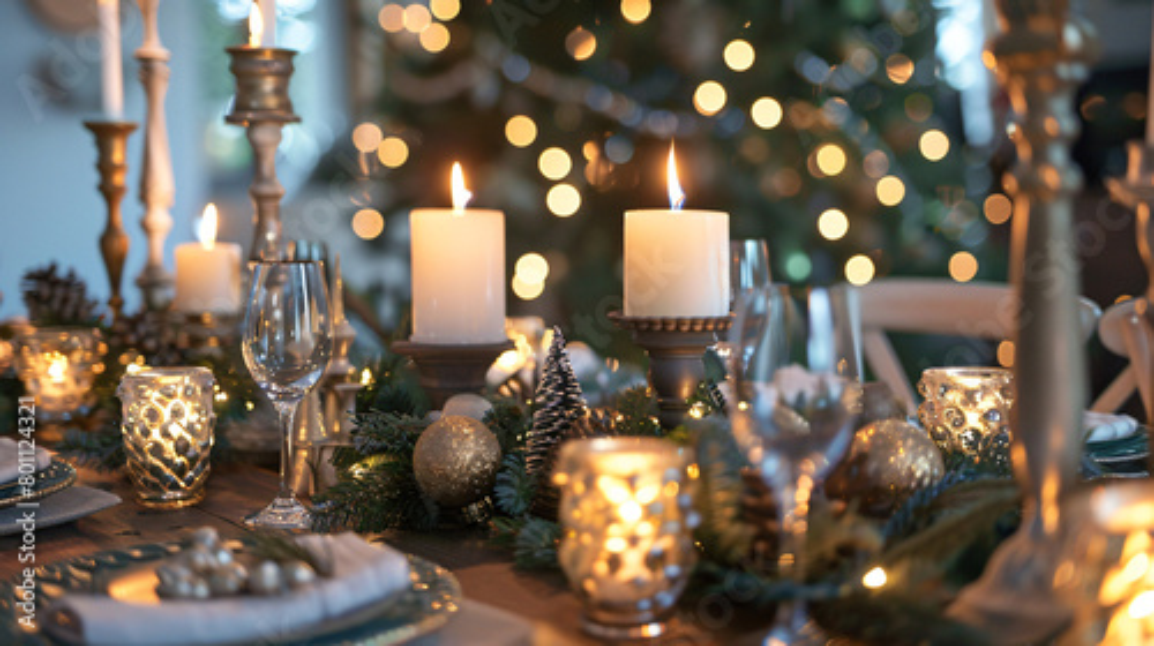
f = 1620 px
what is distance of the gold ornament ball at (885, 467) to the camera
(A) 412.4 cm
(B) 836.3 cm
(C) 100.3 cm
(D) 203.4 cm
C

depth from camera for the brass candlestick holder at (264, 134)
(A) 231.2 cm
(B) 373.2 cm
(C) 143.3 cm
C

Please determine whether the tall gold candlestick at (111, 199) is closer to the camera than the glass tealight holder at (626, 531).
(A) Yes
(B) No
B

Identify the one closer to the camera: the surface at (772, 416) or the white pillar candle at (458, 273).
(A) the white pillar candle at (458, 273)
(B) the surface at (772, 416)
B

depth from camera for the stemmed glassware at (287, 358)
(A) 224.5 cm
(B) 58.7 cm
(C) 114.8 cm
C

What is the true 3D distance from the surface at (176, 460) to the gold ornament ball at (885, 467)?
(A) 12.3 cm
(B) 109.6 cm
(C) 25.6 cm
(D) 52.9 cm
D

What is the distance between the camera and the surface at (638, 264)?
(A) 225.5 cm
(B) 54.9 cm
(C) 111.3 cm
C

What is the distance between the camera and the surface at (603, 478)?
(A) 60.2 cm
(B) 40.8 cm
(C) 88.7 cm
C

